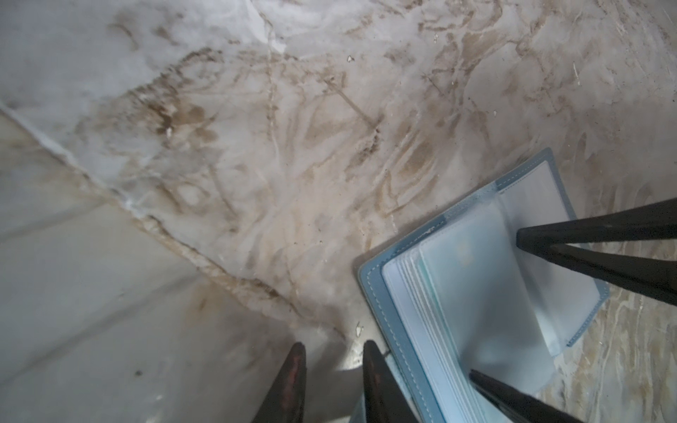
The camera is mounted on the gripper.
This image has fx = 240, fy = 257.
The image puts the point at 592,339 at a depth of 162 millimeters.
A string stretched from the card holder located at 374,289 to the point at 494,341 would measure 71 millimeters.
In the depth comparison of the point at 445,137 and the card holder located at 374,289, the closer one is the card holder located at 374,289.
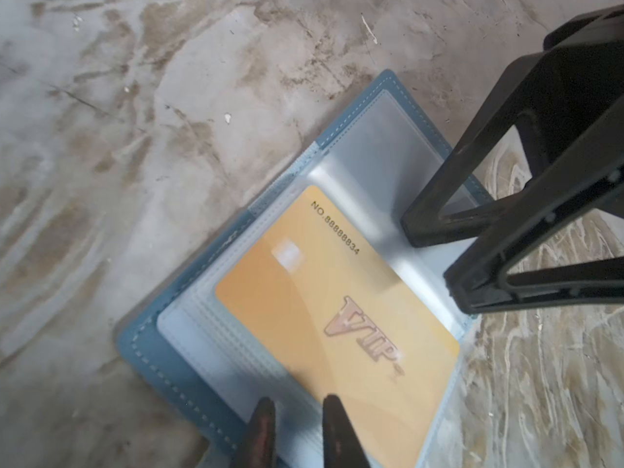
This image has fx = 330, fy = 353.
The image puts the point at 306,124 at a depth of 148 millimeters.
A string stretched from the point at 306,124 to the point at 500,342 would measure 136 millimeters.
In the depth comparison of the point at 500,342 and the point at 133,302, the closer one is the point at 133,302.
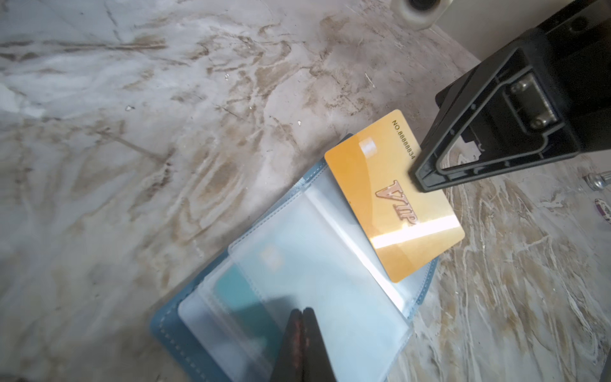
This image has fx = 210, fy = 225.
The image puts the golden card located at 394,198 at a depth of 130 millimeters.
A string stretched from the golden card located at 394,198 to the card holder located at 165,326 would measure 129 millimeters.
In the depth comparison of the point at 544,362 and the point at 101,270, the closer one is the point at 101,270.
